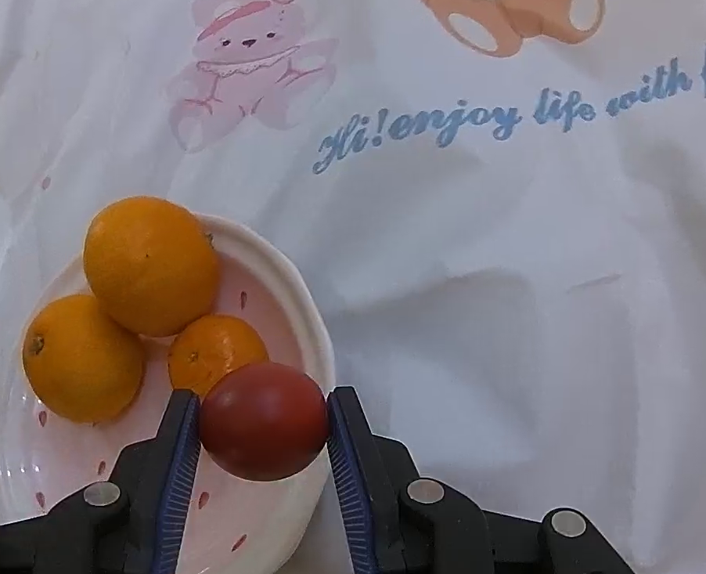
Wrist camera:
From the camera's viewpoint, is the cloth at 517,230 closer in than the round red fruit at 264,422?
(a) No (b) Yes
(a) No
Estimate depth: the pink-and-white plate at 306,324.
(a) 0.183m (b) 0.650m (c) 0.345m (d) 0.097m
(a) 0.183m
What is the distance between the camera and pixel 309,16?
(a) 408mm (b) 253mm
(b) 253mm
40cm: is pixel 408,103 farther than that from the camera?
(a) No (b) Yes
(a) No
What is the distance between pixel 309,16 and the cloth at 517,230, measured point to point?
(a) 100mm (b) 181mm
(b) 181mm
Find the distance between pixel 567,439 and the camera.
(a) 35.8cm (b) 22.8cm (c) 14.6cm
(c) 14.6cm
